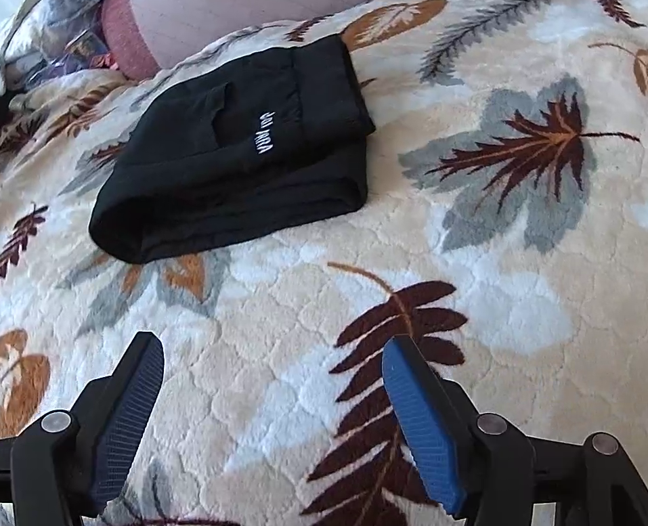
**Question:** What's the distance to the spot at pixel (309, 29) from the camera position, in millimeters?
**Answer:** Around 468 millimeters.

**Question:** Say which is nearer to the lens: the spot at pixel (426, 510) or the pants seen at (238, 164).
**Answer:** The spot at pixel (426, 510).

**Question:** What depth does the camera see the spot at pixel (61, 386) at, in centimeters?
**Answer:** About 21.0 centimeters from the camera.

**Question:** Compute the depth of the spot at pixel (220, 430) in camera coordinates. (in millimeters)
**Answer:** It's 171 millimeters away.

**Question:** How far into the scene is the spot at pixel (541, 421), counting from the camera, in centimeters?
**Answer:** The camera is 13.5 centimeters from the spot at pixel (541, 421).

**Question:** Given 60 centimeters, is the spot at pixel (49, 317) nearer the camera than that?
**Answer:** Yes

